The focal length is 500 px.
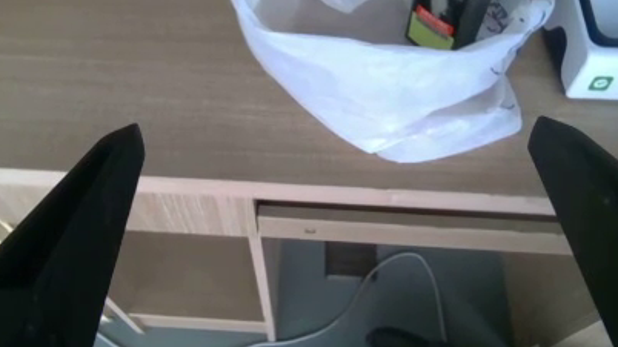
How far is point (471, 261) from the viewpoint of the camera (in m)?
1.116

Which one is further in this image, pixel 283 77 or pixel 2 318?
pixel 283 77

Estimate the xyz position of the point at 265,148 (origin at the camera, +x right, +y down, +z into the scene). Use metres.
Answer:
(-0.039, -0.021, 0.435)

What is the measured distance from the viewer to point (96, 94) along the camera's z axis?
458 millimetres

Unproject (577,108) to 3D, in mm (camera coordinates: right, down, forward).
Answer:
(246, -60, 481)

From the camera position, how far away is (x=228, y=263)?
98.6 cm

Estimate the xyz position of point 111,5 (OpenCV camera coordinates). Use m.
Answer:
(-0.210, -0.177, 0.524)

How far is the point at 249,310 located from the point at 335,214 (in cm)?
50.3

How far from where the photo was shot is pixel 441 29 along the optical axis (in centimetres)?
46.7

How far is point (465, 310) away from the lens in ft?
3.471

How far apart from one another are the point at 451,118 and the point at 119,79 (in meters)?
0.301

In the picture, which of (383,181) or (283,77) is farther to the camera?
(383,181)

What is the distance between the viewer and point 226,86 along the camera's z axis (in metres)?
0.470

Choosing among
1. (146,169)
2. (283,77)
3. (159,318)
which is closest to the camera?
(283,77)

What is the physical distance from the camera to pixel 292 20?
490 millimetres

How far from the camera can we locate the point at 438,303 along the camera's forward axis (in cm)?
106.5

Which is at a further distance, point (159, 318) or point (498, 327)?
point (498, 327)

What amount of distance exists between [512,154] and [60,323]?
424mm

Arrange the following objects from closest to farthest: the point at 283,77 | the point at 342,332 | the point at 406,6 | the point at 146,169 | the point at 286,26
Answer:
the point at 283,77 < the point at 146,169 < the point at 286,26 < the point at 406,6 < the point at 342,332

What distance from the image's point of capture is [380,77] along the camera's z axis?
34.1 cm

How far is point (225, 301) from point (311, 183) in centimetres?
60.0

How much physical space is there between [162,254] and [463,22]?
74.7 cm

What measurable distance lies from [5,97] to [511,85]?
0.475 m
